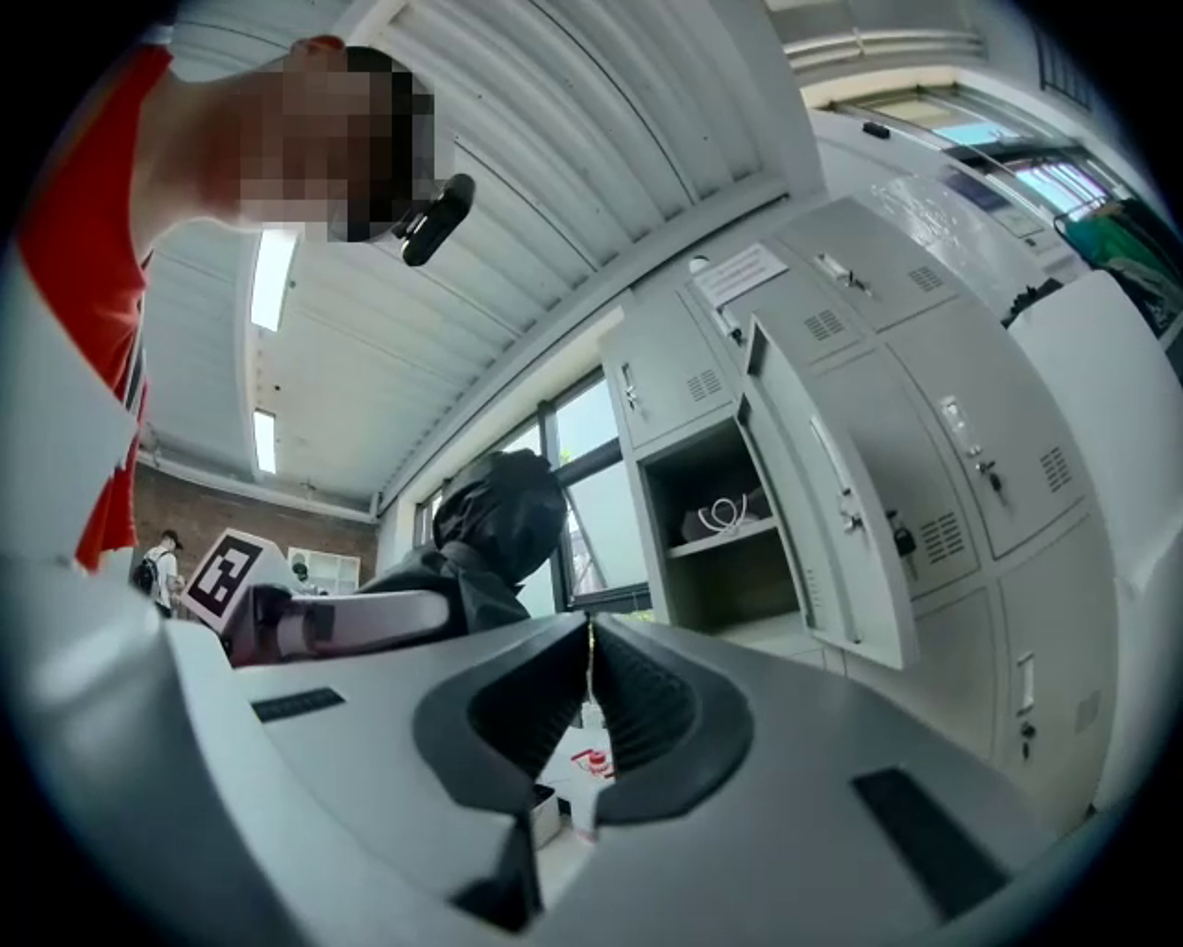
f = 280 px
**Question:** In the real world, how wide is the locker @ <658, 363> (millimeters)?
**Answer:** 255

